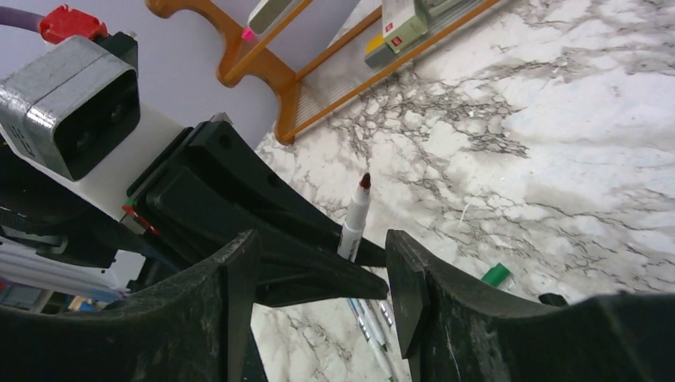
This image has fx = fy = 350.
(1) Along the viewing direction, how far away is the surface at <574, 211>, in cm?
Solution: 26.6 cm, roughly.
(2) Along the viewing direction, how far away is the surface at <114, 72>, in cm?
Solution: 12.6 cm, roughly.
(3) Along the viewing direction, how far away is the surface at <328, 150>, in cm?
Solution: 55.7 cm, roughly.
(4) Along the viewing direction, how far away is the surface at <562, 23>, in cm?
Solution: 35.1 cm, roughly.
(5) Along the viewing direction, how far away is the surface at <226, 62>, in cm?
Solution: 59.3 cm, roughly.
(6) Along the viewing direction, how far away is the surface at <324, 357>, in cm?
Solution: 37.4 cm, roughly.
